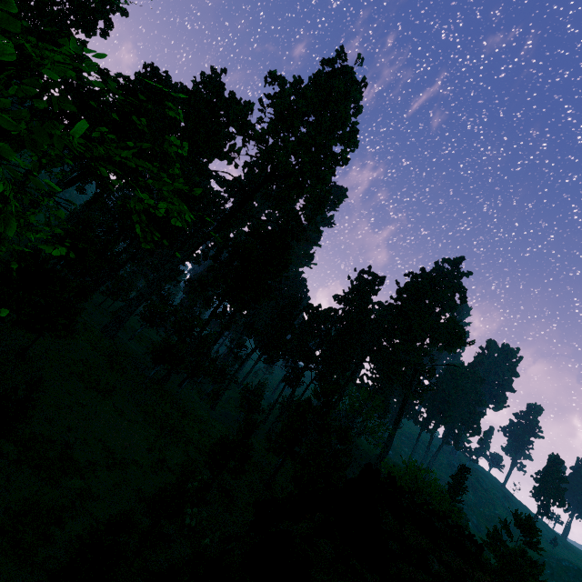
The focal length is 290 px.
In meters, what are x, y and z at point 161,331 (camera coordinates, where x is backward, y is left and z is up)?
(-72.31, 32.20, -10.06)

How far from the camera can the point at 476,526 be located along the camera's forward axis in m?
75.6

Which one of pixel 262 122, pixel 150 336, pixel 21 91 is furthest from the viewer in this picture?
pixel 150 336

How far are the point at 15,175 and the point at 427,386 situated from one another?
5843cm

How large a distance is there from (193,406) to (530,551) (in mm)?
93451

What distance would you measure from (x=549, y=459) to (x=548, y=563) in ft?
75.3

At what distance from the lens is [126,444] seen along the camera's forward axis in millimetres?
19172

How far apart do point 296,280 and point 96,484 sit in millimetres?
65915

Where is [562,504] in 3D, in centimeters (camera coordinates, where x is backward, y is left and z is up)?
(-7312, -6821, -5359)

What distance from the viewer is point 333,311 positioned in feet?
184

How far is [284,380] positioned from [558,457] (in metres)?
83.4

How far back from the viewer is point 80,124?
7.45ft

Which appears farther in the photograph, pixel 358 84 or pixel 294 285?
pixel 294 285

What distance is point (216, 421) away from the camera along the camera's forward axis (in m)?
39.0

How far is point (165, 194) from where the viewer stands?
10.0m

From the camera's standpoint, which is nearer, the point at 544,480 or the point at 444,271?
the point at 444,271

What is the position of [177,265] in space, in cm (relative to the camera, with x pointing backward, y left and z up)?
(-3747, 1458, 334)

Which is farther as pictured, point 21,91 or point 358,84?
point 358,84

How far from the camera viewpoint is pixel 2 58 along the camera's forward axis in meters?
3.24

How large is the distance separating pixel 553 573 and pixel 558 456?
26.4 metres

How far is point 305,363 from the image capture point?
167 feet

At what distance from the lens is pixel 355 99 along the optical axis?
1934 inches

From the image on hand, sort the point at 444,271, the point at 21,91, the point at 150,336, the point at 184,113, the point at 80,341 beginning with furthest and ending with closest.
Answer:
the point at 444,271 → the point at 150,336 → the point at 184,113 → the point at 80,341 → the point at 21,91
